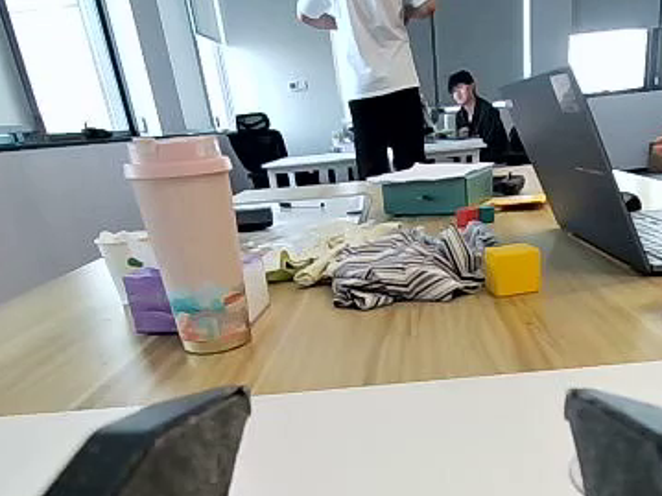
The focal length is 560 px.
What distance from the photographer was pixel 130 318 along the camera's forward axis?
2.091ft

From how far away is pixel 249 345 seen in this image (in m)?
0.515

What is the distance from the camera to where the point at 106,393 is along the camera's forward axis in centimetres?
44.0

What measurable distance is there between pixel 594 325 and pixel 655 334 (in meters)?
0.048

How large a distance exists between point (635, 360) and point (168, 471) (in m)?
0.396

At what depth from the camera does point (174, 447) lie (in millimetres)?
71

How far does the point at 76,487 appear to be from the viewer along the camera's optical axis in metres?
0.061

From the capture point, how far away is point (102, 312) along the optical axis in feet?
2.204

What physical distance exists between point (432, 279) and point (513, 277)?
3.31 inches

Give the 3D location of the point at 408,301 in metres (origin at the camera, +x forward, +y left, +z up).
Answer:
(0.580, -0.082, -0.056)

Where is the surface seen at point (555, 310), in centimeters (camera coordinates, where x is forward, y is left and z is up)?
(49.6, -20.8, -5.7)

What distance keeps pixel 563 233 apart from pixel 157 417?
80.1 centimetres

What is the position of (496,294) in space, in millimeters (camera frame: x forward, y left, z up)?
(555, -169, -46)

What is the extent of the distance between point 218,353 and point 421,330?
18.3cm

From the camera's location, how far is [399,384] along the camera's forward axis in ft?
1.299

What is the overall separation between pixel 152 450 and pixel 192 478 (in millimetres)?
12

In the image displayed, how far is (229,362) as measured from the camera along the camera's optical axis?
480 mm

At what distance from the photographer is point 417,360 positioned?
433 mm
